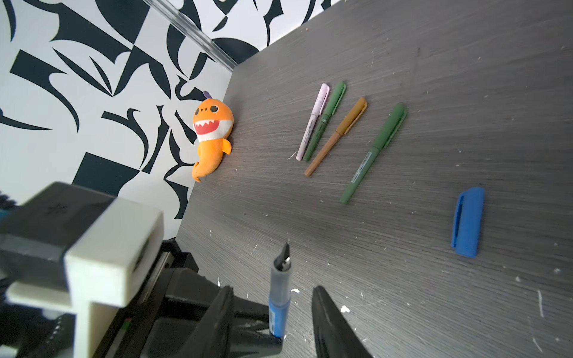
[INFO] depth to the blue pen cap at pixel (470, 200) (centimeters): 18
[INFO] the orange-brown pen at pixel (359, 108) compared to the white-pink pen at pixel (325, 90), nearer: orange-brown pen
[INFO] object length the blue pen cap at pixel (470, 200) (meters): 0.06
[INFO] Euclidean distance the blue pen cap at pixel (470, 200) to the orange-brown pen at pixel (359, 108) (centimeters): 17
